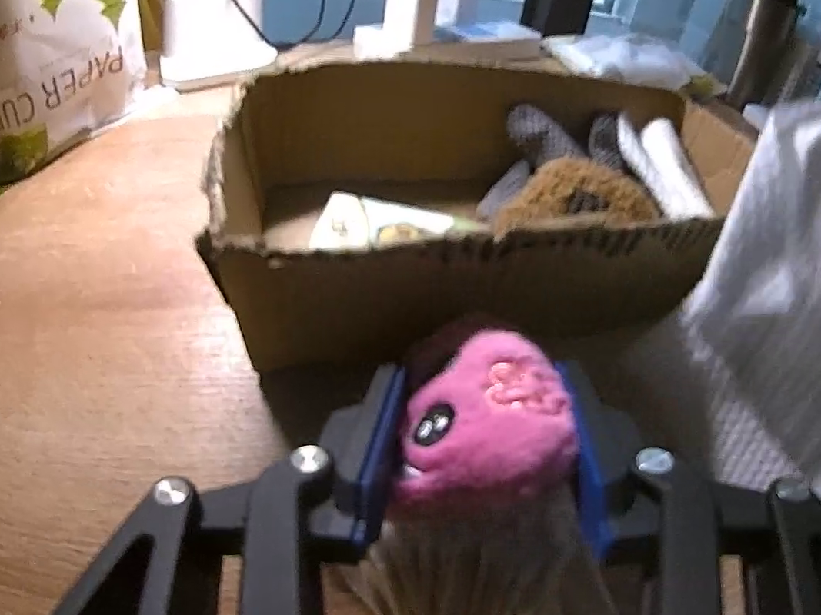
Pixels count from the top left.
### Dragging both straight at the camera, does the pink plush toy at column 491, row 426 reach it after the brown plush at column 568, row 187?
no

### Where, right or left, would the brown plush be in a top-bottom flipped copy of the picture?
right

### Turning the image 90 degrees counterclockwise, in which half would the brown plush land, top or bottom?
top

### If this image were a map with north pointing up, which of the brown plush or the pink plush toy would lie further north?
the brown plush

